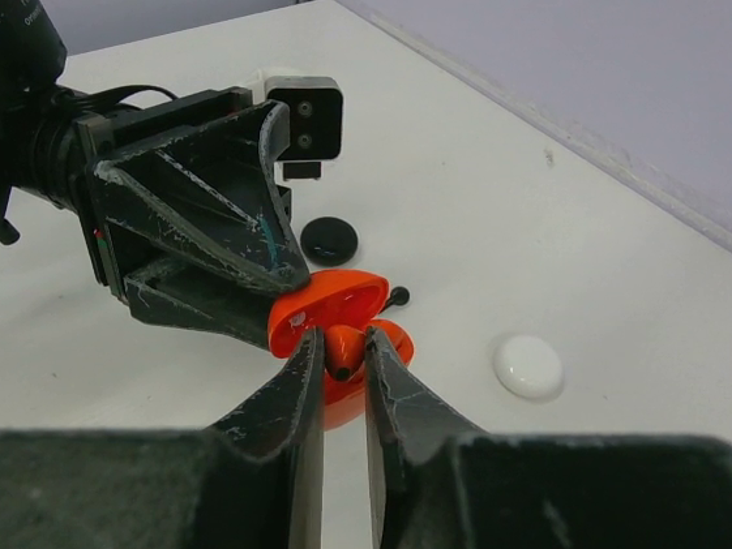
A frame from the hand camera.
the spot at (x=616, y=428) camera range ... 36.1 centimetres
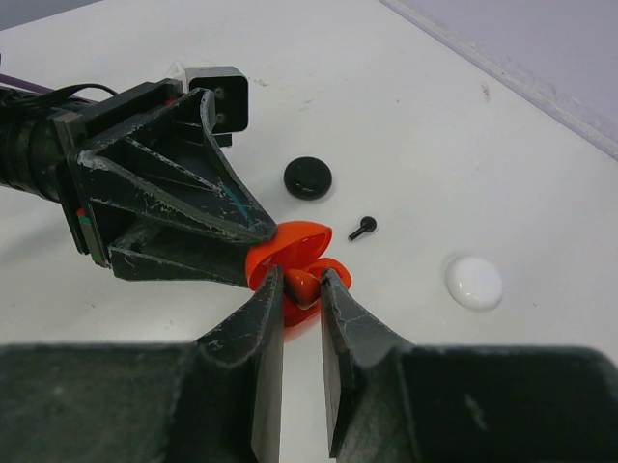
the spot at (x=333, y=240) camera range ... 36.2 centimetres
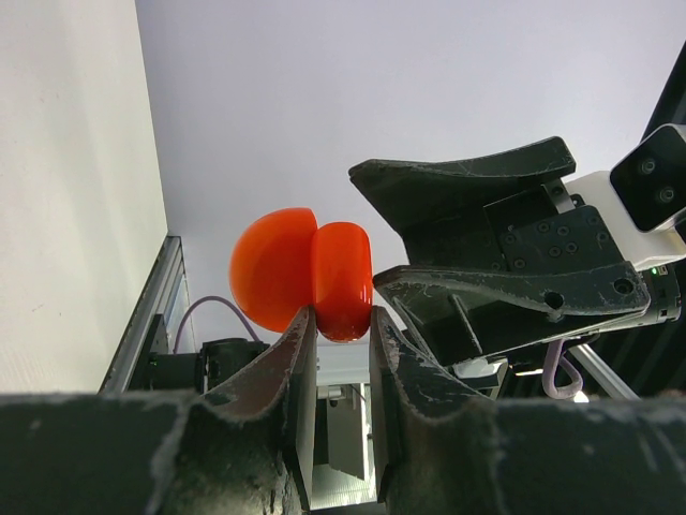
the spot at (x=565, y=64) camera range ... 71.9 centimetres
